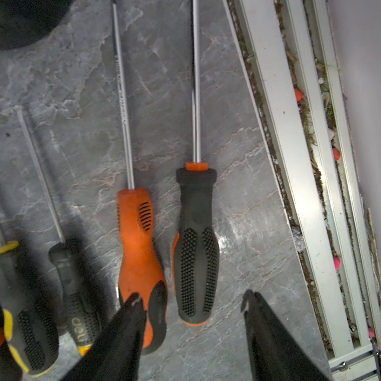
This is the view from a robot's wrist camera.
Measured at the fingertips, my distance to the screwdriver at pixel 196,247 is 0.03 meters.
